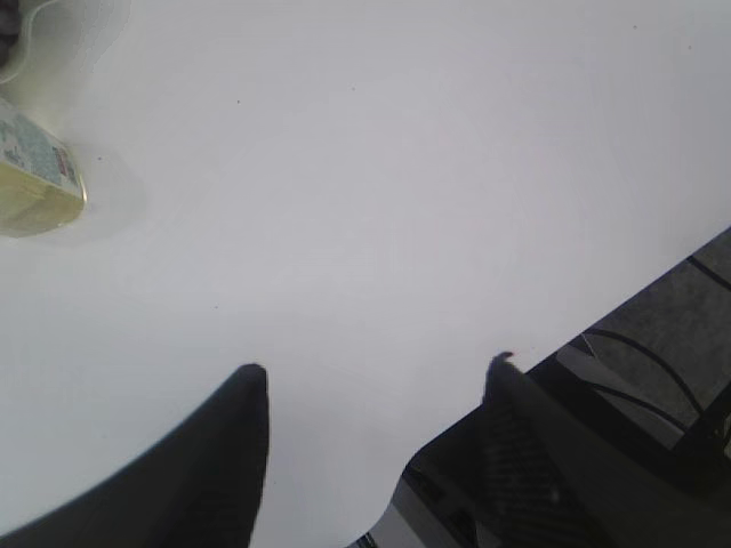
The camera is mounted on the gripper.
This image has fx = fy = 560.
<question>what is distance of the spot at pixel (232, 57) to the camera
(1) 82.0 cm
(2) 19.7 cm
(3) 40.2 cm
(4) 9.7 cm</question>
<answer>3</answer>
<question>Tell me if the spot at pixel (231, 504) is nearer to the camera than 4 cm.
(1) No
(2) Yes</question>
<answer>1</answer>
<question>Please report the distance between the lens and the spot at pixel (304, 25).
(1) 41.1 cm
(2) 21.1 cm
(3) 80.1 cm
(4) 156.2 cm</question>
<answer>1</answer>
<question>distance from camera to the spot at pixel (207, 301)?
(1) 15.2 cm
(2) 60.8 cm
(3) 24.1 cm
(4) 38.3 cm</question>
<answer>4</answer>
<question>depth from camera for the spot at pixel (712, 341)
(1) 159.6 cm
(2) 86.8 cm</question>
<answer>1</answer>
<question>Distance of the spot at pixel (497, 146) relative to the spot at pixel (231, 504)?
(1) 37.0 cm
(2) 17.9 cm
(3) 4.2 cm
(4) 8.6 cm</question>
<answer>1</answer>
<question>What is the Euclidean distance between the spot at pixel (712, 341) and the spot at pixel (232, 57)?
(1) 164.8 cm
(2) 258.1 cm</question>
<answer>1</answer>
